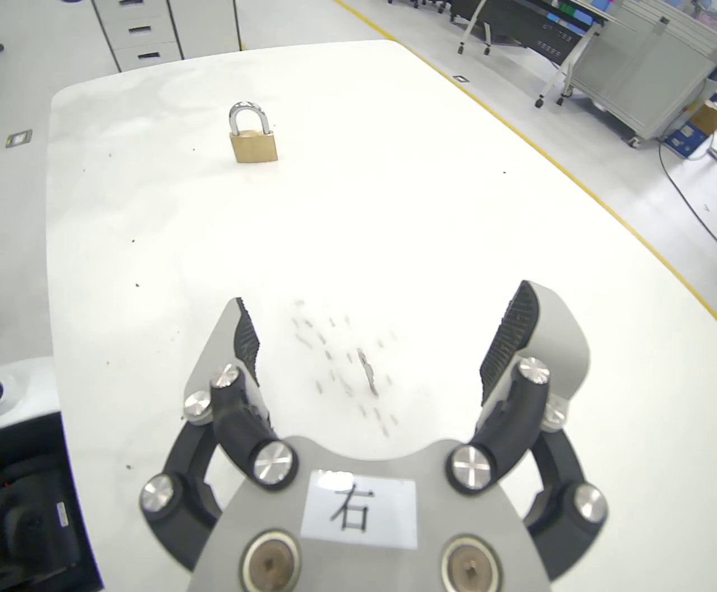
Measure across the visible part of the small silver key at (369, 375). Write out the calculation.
True size ≈ 3.5 cm
Endpoints: (360, 349), (377, 394)
Apparent size = √((377 - 360)² + (394 - 349)²) = 48 px
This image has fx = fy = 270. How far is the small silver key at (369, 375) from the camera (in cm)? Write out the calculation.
Distance from the camera = focal length × true size / apparent size = 270 × 3.5 / 48 = 19.7 cm
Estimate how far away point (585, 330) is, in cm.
24.9
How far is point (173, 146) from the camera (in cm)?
29.8
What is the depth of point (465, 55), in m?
2.586
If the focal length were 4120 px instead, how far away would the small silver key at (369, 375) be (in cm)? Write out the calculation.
Distance from the camera = focal length × true size / apparent size = 4120 × 3.5 / 48 = 300.4 cm
